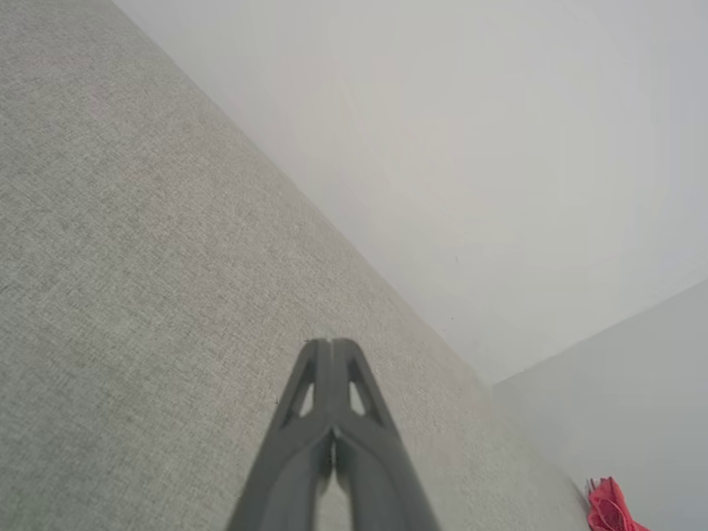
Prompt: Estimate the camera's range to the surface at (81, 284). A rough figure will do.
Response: 18 centimeters

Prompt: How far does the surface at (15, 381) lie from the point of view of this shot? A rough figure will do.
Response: 15 centimeters

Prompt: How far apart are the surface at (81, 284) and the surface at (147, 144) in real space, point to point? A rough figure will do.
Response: 12 centimeters

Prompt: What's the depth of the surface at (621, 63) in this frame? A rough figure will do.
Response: 49 centimeters

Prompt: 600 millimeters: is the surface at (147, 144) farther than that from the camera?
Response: no

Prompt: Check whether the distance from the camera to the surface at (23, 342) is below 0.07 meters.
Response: no

